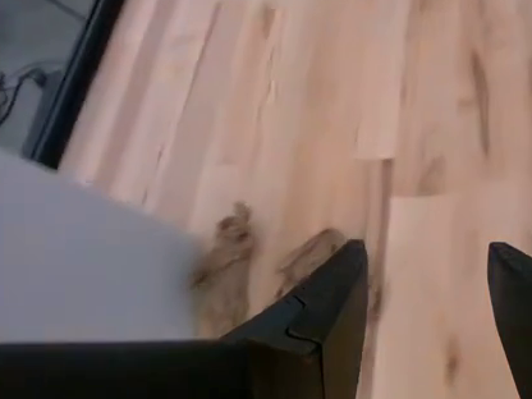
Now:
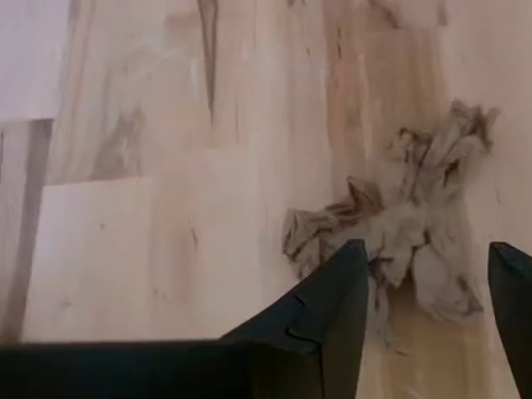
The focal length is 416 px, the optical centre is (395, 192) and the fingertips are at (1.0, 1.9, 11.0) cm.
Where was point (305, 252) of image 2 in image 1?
out of view
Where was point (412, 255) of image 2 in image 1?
out of view
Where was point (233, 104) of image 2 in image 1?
[500, 155]
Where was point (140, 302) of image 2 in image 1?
[446, 273]
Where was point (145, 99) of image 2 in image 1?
[445, 149]
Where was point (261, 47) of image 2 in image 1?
[516, 120]
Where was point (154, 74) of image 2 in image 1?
[450, 135]
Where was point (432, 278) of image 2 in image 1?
out of view
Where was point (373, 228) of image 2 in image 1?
out of view
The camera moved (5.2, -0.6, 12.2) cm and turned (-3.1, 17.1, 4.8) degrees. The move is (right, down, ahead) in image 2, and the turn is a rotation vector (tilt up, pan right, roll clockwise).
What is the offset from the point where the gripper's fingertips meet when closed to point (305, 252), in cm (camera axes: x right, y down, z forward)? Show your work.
Same point in image 1: out of view, so can't triangulate
Estimated depth ≈ 15.3 cm
Right of the camera = (x - centre x) · depth / focal length = (305 - 395) · 15.3 / 416 = -3.3 cm
Down from the camera = (y - centre y) · depth / focal length = (252 - 192) · 15.3 / 416 = 2.2 cm
Offset = (right, down, depth) - fingertips = (-3.3, 2.2, 15.3) - (1.0, 1.9, 11.0) = (-4.3, 0.3, 4.3) cm
Between the fingers? no
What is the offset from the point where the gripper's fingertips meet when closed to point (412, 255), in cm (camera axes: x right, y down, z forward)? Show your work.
Same point in image 1: out of view, so can't triangulate
Estimated depth ≈ 14.9 cm
Right of the camera = (x - centre x) · depth / focal length = (412 - 395) · 14.9 / 416 = 0.6 cm
Down from the camera = (y - centre y) · depth / focal length = (255 - 192) · 14.9 / 416 = 2.3 cm
Offset = (right, down, depth) - fingertips = (0.6, 2.3, 14.9) - (1.0, 1.9, 11.0) = (-0.4, 0.4, 3.9) cm
Between the fingers? no
